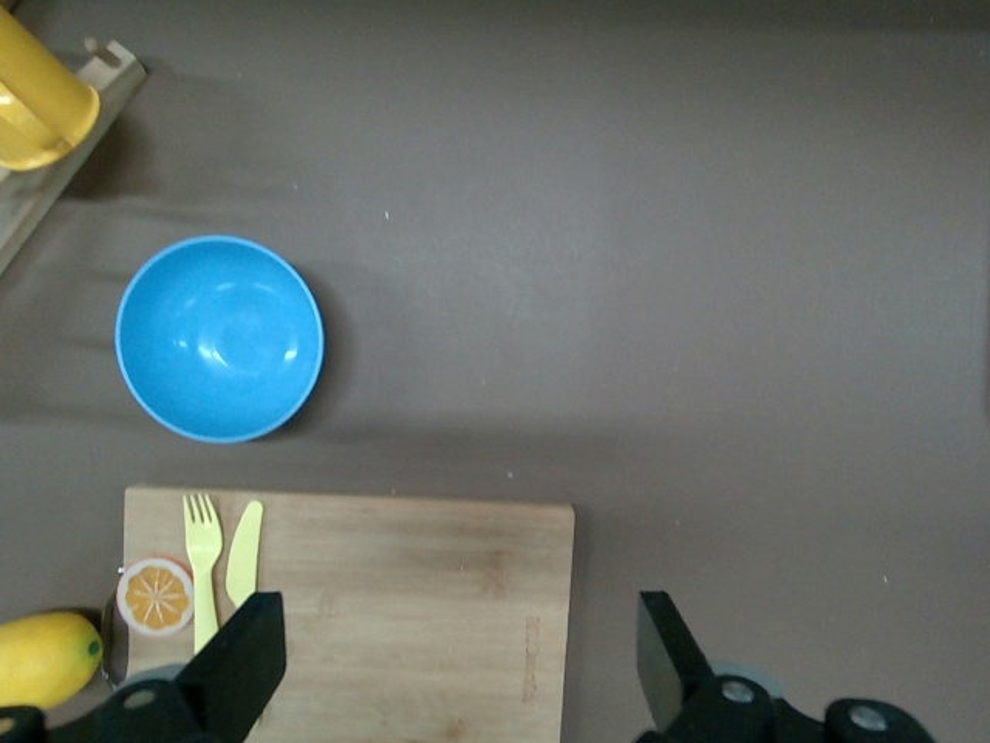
1. How much jaw opening does the orange at [157, 584] require?
Approx. 5.4 cm.
2. depth of the yellow fork at [204, 537]
Approx. 42.9 cm.
3. How far is the orange at [157, 584] from me, looking through this camera?
Approx. 43.0 cm.
